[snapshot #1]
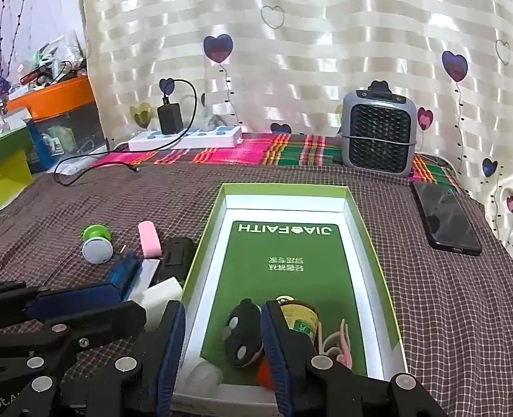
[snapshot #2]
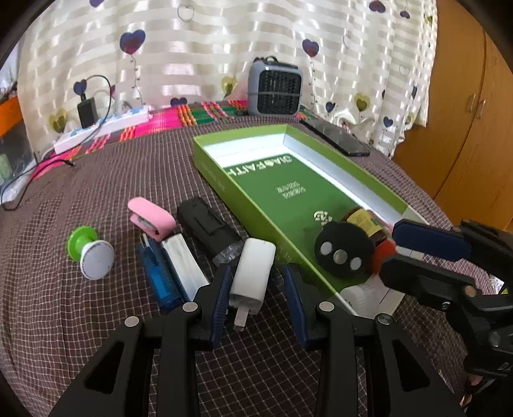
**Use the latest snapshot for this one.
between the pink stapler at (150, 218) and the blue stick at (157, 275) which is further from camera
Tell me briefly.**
My answer is the pink stapler.

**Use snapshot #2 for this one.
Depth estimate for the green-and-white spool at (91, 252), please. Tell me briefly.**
Roughly 10.3 centimeters.

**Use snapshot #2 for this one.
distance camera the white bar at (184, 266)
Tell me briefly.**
Roughly 13.1 centimeters from the viewpoint.

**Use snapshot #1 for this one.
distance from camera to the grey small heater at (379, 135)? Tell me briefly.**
The depth is 39.0 centimeters.

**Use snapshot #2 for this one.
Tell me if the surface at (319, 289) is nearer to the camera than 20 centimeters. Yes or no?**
yes

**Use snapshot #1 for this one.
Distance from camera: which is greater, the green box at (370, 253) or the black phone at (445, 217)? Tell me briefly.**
It's the black phone.

